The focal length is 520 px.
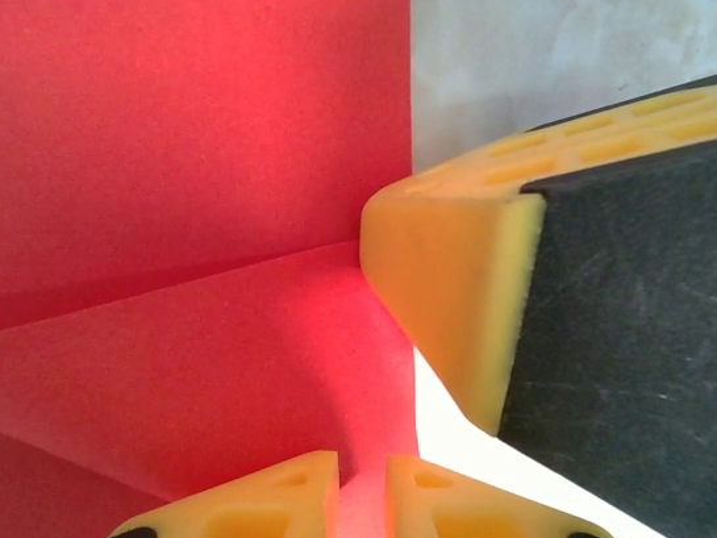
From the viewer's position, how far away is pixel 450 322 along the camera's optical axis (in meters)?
0.07

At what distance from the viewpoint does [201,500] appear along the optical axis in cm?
7.0

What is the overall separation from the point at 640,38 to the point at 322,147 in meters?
0.10

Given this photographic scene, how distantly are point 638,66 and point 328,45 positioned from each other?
95 millimetres

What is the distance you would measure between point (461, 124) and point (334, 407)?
0.06 m

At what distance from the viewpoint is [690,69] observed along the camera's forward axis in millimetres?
152

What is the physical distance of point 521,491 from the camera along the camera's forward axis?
144 millimetres

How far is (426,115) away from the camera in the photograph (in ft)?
0.34

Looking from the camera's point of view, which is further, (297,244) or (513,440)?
(297,244)

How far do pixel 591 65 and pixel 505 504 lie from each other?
0.11 m

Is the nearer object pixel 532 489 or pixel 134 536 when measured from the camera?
pixel 134 536

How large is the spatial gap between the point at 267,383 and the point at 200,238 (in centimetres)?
3.0

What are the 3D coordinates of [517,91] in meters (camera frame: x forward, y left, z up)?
(0.116, -0.035, 0.039)

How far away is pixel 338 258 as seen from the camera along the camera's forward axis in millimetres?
101

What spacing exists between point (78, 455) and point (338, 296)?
2.04 inches

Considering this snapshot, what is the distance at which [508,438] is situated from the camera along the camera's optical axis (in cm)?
6.3

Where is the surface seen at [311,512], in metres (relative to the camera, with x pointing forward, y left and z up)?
(0.067, 0.006, -0.032)

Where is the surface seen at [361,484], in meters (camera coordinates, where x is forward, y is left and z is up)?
(0.111, -0.001, -0.047)

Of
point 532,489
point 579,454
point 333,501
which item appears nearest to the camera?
point 579,454

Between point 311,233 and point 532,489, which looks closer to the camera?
point 311,233

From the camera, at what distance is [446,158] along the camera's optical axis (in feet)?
0.35

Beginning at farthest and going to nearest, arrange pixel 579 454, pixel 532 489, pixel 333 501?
1. pixel 532 489
2. pixel 333 501
3. pixel 579 454

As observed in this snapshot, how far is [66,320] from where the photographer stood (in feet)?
0.25
